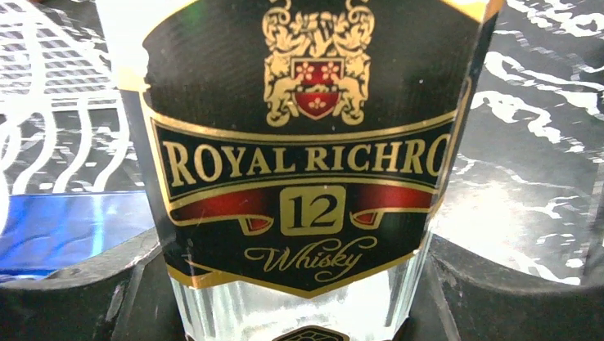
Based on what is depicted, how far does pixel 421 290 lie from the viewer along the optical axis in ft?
0.317

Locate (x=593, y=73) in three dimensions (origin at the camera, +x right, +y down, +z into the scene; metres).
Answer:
(0.246, -0.082, 0.296)

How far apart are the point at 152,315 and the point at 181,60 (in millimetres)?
70

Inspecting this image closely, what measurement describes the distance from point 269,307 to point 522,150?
0.280 m

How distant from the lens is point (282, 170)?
0.205 feet

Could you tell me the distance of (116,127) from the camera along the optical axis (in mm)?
347

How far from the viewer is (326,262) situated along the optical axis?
2.89 inches

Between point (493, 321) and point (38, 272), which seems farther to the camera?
point (38, 272)

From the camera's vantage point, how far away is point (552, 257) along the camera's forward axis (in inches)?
10.06

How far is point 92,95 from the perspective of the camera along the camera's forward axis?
36.4 centimetres

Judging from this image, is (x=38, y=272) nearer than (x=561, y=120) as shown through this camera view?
Yes

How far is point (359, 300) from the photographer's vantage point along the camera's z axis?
0.081m

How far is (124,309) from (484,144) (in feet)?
0.947

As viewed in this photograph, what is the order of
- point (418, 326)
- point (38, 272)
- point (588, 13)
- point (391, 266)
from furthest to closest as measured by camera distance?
point (588, 13)
point (38, 272)
point (418, 326)
point (391, 266)

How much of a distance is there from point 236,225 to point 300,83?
0.030 m

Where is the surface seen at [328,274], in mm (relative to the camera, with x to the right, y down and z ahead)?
(6, 22, 75)

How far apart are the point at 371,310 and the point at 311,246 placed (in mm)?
26

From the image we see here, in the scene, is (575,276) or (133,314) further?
(575,276)

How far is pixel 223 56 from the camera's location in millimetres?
53

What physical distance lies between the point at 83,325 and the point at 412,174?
6.6cm

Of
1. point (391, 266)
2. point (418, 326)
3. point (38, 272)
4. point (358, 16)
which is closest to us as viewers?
point (358, 16)

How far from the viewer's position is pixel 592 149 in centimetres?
27.6

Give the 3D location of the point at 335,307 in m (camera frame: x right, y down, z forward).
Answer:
(0.008, 0.031, 0.081)
